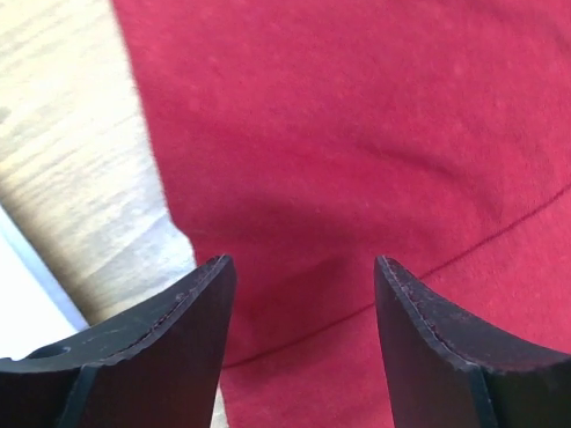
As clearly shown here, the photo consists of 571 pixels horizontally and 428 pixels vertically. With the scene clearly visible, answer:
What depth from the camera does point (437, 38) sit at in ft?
0.518

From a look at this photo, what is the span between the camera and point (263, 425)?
18.3 centimetres

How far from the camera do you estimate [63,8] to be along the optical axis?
16.0 centimetres

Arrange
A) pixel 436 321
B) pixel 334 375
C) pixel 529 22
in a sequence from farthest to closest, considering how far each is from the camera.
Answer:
pixel 334 375 > pixel 529 22 > pixel 436 321

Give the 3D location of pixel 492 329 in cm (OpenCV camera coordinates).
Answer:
(3.9, 2.2, 8.3)

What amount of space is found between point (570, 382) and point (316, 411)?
158mm

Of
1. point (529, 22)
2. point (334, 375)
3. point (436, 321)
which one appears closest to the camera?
point (436, 321)

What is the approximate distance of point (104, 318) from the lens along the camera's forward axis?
0.177 metres

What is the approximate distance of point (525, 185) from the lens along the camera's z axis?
0.165m

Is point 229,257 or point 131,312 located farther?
point 229,257

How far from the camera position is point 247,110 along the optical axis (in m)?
0.163

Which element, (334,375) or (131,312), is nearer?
(131,312)

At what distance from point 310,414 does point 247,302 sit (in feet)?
0.178

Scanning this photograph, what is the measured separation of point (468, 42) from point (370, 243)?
8.1cm

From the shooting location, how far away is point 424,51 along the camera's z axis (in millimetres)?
159

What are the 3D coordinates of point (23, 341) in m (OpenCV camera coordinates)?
(-0.097, 0.048, 0.175)

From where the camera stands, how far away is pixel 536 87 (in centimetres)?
15.9

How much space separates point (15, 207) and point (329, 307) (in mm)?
121

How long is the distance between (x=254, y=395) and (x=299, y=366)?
22 mm

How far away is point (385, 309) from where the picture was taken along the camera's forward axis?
12.5cm

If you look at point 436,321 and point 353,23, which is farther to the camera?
point 353,23

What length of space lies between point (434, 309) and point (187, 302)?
0.055m

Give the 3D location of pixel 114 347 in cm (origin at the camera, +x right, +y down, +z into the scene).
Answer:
(-2.9, 2.3, 7.9)
